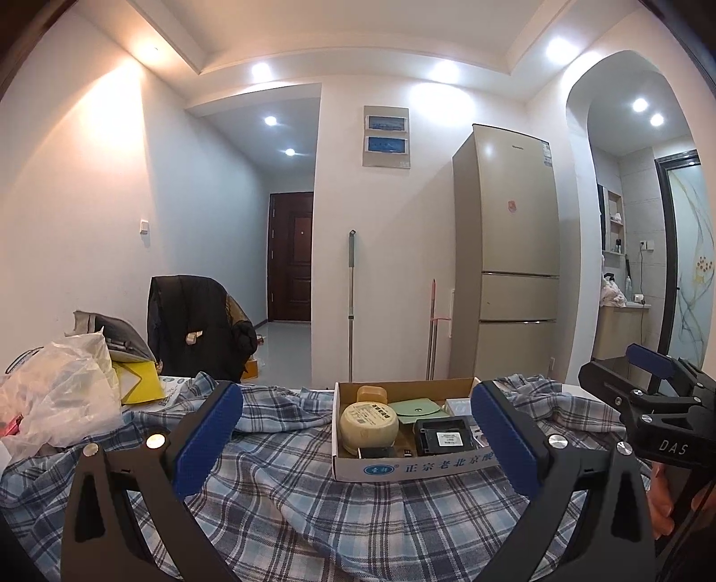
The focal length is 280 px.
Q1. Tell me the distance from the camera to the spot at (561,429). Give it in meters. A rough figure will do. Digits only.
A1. 0.3

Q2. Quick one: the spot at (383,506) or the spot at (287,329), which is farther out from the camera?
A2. spot at (287,329)

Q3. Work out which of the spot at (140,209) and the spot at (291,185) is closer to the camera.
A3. spot at (140,209)

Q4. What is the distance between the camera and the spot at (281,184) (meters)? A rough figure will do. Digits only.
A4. 4.2

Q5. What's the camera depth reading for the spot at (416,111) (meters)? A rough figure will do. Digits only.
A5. 1.6

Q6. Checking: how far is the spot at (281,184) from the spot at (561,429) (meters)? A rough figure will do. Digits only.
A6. 4.7

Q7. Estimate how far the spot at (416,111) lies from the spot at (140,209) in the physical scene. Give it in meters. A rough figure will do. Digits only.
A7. 2.1

